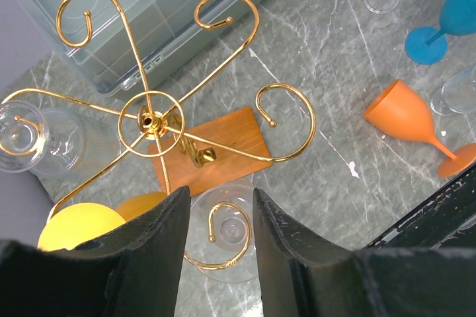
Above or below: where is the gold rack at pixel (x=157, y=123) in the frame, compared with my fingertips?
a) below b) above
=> b) above
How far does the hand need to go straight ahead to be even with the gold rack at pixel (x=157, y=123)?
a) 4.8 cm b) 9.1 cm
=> b) 9.1 cm
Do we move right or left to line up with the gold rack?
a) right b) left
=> b) left
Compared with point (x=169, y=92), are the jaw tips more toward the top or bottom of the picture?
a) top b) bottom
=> b) bottom
